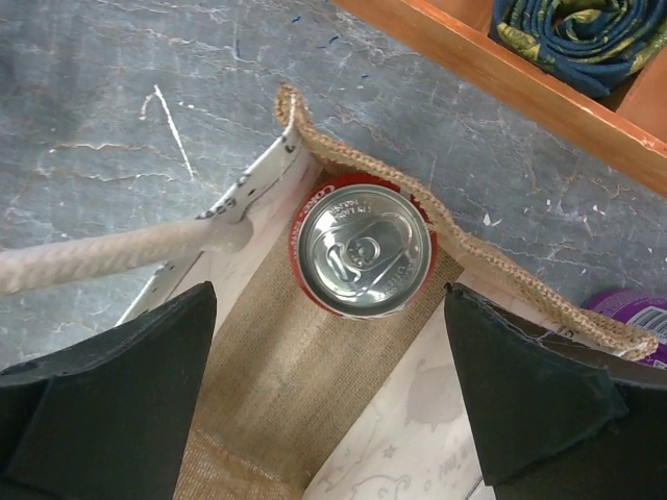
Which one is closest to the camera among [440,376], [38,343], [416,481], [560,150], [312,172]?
[312,172]

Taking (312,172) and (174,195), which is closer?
(312,172)

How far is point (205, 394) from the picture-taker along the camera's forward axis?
0.29m

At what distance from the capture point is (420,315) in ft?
0.91

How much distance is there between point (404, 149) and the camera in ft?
0.89

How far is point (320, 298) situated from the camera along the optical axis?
0.538ft

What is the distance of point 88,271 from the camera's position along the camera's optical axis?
9.0 cm

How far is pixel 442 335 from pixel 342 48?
197mm

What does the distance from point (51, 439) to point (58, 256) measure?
39 mm

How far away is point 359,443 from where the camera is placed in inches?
10.70

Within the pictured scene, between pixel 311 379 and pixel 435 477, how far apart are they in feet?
0.38

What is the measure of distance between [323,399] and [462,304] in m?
0.19

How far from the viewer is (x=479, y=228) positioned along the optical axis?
0.27m

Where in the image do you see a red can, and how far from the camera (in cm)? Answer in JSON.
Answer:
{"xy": [364, 250], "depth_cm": 16.1}

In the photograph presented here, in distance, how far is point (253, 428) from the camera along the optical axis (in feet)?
0.95

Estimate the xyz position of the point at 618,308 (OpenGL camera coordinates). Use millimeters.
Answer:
(170, -34, -240)

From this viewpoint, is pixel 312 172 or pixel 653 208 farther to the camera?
pixel 653 208

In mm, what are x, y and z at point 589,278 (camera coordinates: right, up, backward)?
(174, -19, -274)
